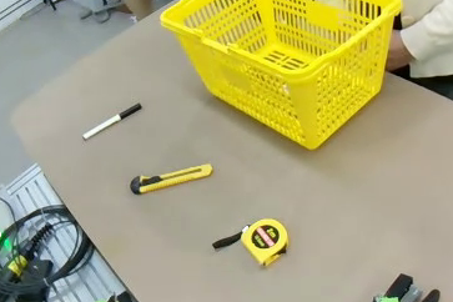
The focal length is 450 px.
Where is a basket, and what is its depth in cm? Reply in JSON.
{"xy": [286, 43], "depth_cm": 91.0}
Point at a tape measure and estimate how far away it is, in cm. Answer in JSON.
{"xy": [263, 237], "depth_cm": 61.7}
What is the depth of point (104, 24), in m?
3.26
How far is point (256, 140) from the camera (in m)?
0.77
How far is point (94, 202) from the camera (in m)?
0.76
